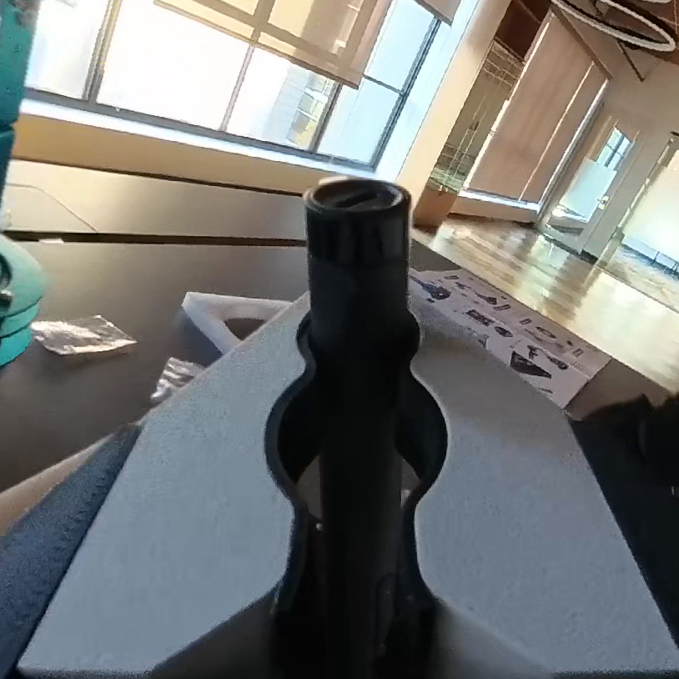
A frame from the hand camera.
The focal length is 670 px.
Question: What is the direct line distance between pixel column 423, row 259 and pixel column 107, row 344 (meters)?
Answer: About 0.711 m, straight-line.

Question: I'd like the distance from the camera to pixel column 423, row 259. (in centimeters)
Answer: Estimated at 109.4 cm.

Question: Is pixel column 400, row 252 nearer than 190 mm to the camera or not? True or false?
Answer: True

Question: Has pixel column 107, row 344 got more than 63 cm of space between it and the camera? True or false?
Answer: False

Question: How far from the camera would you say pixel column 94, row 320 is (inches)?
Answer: Estimated at 19.0 in.

